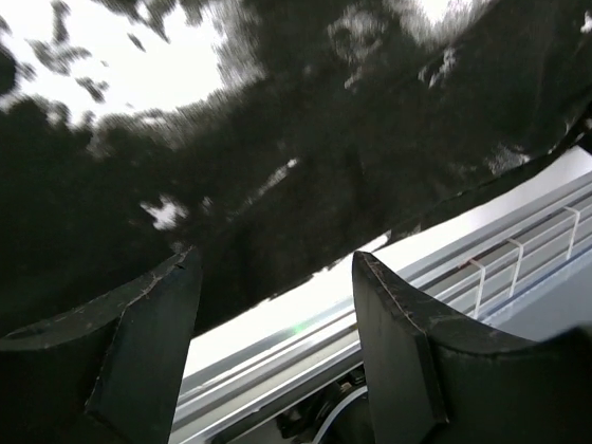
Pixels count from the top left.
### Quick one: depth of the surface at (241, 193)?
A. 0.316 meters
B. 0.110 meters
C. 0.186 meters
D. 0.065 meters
C

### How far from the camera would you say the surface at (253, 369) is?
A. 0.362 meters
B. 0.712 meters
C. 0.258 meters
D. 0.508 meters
C

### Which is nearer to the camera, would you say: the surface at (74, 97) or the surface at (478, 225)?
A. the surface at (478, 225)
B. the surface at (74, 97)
B

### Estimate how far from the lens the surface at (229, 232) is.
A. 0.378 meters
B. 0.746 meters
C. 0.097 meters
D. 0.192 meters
D

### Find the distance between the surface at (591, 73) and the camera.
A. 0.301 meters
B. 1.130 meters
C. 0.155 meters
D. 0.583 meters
A

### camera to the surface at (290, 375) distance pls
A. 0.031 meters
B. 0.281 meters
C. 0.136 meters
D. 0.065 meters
B

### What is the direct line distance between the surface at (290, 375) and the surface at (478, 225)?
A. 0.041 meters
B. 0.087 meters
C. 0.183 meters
C

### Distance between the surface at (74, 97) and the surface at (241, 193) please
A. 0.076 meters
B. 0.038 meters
A

